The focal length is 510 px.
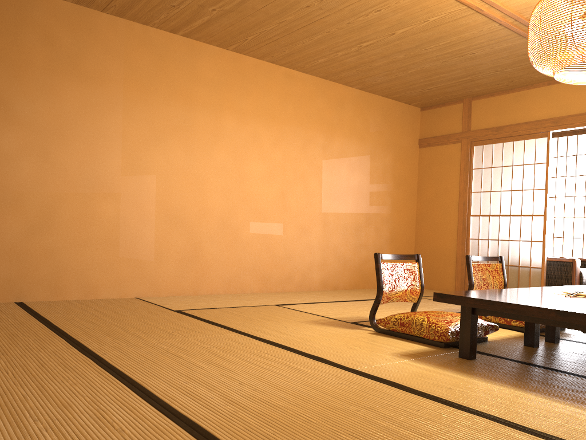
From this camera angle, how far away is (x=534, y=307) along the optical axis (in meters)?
2.41

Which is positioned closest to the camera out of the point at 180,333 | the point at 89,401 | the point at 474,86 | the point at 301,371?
the point at 89,401

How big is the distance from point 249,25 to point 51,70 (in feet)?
5.67

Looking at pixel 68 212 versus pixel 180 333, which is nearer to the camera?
pixel 180 333

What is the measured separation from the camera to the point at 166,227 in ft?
15.8

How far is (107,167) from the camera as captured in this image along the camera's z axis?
14.7 ft

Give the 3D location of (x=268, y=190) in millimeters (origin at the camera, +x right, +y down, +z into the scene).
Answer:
(-265, -432, 5539)

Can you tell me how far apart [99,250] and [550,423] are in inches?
147

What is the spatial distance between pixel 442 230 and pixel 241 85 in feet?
10.7

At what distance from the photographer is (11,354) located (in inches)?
96.4

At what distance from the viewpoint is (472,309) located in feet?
9.16

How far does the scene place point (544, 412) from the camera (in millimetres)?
1965

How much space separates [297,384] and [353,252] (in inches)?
168

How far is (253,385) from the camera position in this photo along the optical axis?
2125 millimetres

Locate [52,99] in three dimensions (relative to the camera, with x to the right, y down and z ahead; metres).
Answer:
(-1.98, -1.07, 4.19)

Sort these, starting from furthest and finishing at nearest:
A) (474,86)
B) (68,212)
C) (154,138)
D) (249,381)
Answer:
(474,86)
(154,138)
(68,212)
(249,381)

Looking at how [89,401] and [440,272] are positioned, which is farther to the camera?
[440,272]

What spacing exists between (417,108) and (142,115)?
156 inches

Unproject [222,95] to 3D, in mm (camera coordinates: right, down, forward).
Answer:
(-714, -1371, 5169)

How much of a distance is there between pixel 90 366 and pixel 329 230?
4.07 m

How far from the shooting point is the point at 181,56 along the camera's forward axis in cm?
488

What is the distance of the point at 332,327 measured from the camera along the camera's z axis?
360 cm

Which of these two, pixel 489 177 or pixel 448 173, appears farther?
pixel 489 177
